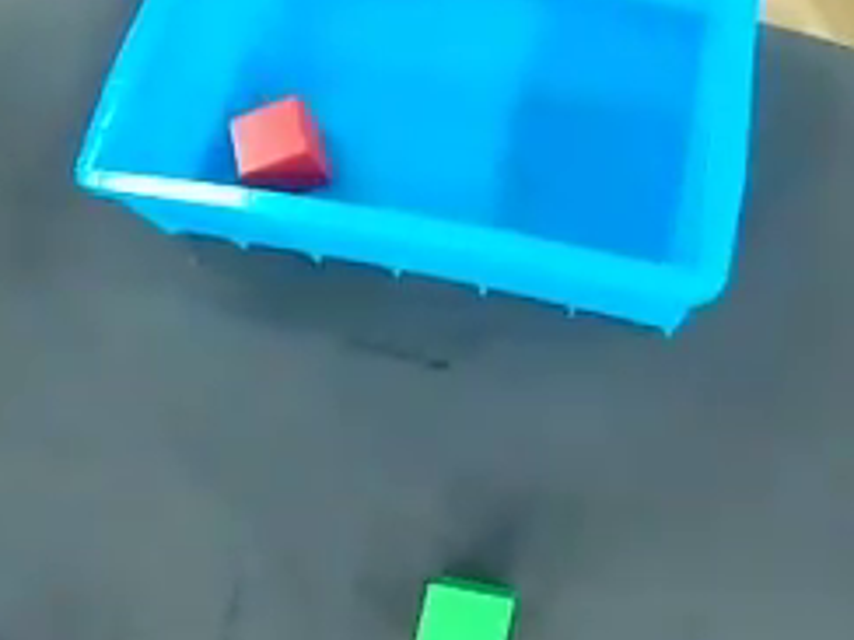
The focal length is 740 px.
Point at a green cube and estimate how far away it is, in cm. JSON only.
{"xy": [463, 627], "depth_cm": 23.7}
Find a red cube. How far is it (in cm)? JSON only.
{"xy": [278, 138], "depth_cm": 26.5}
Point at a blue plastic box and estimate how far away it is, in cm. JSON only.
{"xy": [428, 243], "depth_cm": 21.3}
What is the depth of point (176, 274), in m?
0.296
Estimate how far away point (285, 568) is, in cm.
27.6
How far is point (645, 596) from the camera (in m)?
0.257
